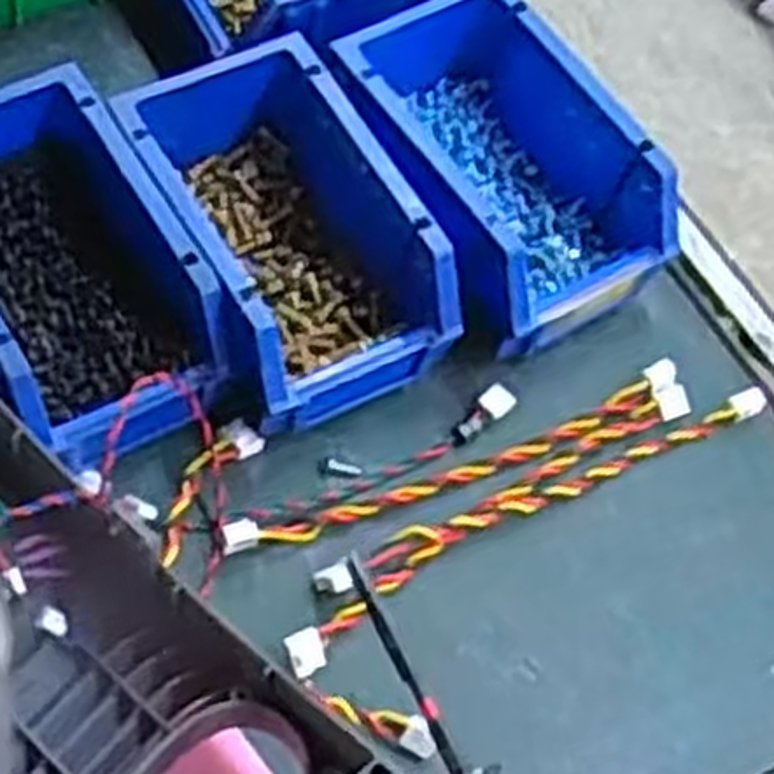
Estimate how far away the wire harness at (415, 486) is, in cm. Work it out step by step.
Endpoints: (218, 558), (686, 390)
Actual size ≈ 22.7 cm
Size in pixels = √((686 − 218)² + (558 − 390)²) = 497 px
Focal length ≈ 1340 px
Distance from the camera = focal length × actual size ÷ size in pixels = 1340 × 22.7 ÷ 497 = 61.2 cm
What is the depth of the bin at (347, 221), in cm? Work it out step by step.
Endpoints: (226, 57), (383, 396)
Actual size ≈ 17.1 cm
Size in pixels = √((383 − 226)² + (396 − 57)²) = 374 px
Distance from the camera = focal length × actual size ÷ size in pixels = 1340 × 17.1 ÷ 374 = 61.3 cm
